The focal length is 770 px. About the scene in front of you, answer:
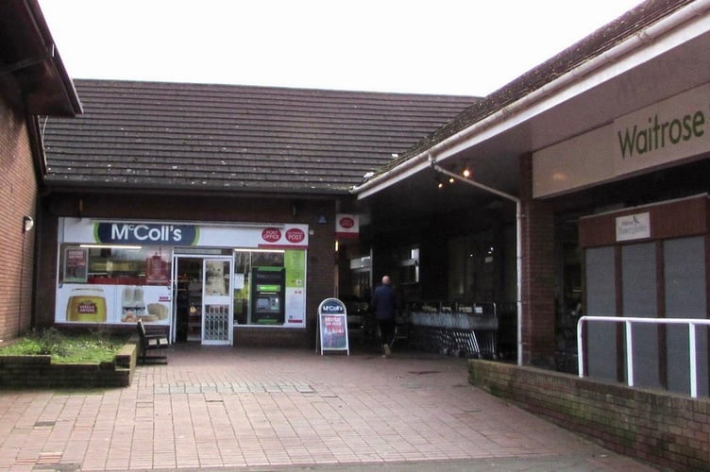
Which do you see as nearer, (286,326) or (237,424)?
(237,424)

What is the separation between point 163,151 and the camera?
1827cm

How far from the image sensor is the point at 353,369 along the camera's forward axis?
13.5 meters

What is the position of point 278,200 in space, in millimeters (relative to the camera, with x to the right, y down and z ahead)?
(-1770, -825, 17875)

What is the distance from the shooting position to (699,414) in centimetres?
654

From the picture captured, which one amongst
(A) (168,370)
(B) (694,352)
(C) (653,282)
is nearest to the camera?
(B) (694,352)

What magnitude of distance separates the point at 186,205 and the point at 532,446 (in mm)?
11568

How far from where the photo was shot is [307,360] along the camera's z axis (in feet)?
49.3

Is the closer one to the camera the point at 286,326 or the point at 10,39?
the point at 10,39

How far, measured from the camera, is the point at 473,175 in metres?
14.3

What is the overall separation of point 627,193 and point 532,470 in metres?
7.05

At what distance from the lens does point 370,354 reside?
1648 centimetres

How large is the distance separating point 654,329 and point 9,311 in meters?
11.3

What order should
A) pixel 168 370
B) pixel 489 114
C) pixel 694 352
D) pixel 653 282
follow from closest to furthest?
pixel 694 352 → pixel 653 282 → pixel 489 114 → pixel 168 370

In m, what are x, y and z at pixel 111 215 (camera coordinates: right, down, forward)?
(-5.51, -0.46, 17.39)

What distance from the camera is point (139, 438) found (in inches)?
312

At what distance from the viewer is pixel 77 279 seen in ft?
56.8

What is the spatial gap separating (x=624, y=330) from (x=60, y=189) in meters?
12.7

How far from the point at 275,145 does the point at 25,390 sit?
1002cm

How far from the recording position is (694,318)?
783 centimetres

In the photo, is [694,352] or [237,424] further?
[237,424]

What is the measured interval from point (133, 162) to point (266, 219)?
332cm

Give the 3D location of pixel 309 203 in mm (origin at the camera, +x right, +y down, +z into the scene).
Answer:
(-1077, -766, 18047)
